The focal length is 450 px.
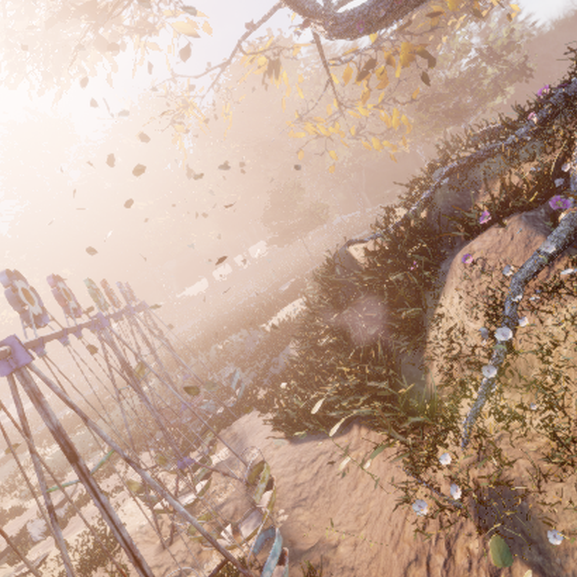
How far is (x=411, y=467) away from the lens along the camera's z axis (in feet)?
30.0

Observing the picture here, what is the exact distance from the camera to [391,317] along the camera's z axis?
11.8 meters

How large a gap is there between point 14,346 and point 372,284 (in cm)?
980

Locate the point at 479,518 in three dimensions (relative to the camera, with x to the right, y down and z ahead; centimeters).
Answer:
(267, 321, 654)

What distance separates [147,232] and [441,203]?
69272 millimetres

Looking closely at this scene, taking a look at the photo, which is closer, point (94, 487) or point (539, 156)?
point (94, 487)

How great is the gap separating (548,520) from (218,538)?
682cm

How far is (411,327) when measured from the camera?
37.8 feet

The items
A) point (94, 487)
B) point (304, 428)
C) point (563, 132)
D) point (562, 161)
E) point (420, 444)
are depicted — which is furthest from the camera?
point (304, 428)

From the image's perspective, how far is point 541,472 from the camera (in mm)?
6364

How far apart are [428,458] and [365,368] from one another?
419 centimetres

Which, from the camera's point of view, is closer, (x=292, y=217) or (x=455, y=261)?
(x=455, y=261)

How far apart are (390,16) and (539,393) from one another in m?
11.4

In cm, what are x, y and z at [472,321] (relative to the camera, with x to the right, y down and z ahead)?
(394, 69, 984)

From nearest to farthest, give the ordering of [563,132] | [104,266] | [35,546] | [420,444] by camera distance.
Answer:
[420,444] → [563,132] → [35,546] → [104,266]

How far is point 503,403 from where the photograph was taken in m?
8.37

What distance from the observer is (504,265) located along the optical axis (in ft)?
32.2

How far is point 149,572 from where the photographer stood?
6.20m

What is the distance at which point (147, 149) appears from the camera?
73.0m

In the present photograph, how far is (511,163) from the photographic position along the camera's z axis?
11947 mm

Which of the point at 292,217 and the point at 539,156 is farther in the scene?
the point at 292,217

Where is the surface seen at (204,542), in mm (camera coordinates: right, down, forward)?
(-1868, 5618, 10175)

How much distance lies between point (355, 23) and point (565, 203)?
9.09 m
